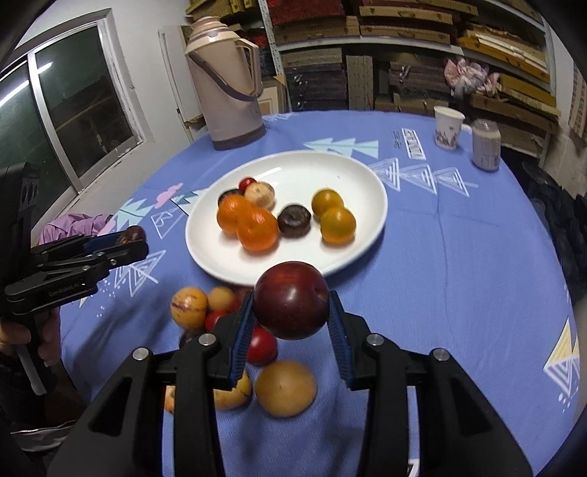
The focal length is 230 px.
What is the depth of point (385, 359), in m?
0.063
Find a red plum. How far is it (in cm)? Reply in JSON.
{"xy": [291, 299], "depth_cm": 9.7}
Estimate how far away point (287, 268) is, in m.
0.108
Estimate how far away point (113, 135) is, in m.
1.016
